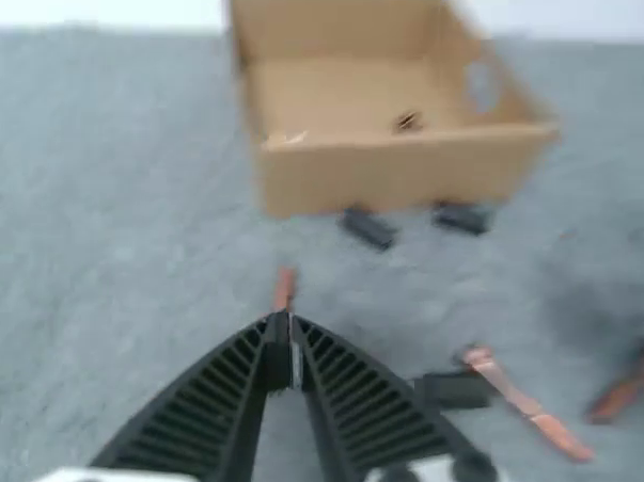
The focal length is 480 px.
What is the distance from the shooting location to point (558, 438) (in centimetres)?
24.5

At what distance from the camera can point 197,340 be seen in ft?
0.857

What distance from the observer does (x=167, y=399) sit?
0.095 m

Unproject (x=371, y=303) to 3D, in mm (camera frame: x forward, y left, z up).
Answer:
(289, -30, -38)

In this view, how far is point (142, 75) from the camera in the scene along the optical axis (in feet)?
1.317

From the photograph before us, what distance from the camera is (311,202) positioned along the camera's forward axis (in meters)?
0.308

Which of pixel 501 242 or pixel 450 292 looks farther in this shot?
pixel 501 242

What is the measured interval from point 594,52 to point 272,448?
0.519 meters

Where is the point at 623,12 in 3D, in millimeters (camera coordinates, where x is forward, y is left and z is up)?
(522, -325, 247)

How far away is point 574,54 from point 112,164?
0.466 metres

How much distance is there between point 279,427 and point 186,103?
0.866ft

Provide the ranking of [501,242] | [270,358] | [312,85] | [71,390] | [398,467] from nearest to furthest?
[398,467] < [270,358] < [71,390] < [501,242] < [312,85]

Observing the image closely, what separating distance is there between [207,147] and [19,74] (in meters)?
0.172

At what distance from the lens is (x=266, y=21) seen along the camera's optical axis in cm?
39.8

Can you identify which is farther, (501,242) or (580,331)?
(501,242)

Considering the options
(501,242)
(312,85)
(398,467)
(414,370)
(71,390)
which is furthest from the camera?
(312,85)

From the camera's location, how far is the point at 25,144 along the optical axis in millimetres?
336

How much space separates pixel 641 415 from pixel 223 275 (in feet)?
0.813

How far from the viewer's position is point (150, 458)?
0.082 meters

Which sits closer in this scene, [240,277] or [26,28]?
[240,277]

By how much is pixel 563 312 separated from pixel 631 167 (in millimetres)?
179

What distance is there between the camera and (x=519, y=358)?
278mm

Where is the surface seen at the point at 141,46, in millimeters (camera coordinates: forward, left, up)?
(428, 159, 172)
